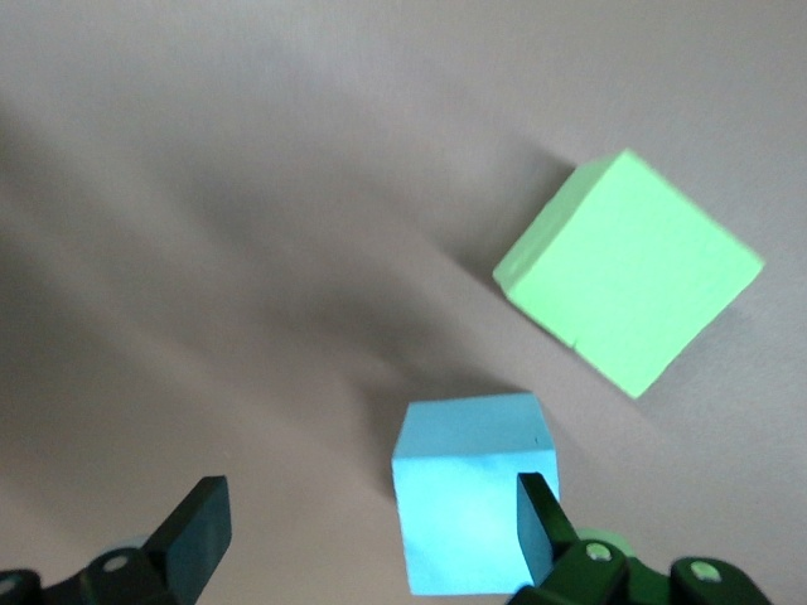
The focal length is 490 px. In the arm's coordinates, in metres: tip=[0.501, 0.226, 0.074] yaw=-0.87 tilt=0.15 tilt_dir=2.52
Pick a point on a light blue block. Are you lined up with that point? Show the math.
Light blue block: pixel (463, 450)
Going straight down, the gripper lands at: (395, 430)
Gap right in the image ≈ 0.029 m
Gap up in the image ≈ 0.000 m
Image right, in the arm's axes = (cos(yaw), sin(yaw)) = (cos(-0.87), sin(-0.87)) = (0.645, -0.764)
Image up, in the arm's axes = (-sin(yaw), cos(yaw)) = (0.764, 0.645)
Move = gap right × image right + gap up × image up = 0.029 × (0.645, -0.764) + 0.000 × (0.764, 0.645) = (0.019, -0.022) m
Goal = tip + move = (0.501, 0.226) + (0.019, -0.022) = (0.520, 0.204) m
Distance to move = √(0.019² + (-0.022)²) = 0.029 m
Lined up (within 0.02 m)? 0.029 ≥ 0.02, so no
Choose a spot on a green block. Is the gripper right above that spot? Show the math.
Green block: pixel (623, 267)
Going straight down, the gripper lands at: (395, 430)
Gap right in the image ≈ 0.082 m
Gap up in the image ≈ 0.071 m
Image right, in the arm's axes = (cos(yaw), sin(yaw)) = (cos(-0.87), sin(-0.87)) = (0.645, -0.764)
Image up, in the arm's axes = (-sin(yaw), cos(yaw)) = (0.764, 0.645)
Move = gap right × image right + gap up × image up = 0.082 × (0.645, -0.764) + 0.071 × (0.764, 0.645) = (0.107, -0.017) m
Goal = tip + move = (0.501, 0.226) + (0.107, -0.017) = (0.608, 0.209) m
Distance to move = √(0.107² + (-0.017)²) = 0.108 m
Lined up (within 0.02 m)? 0.108 ≥ 0.02, so no
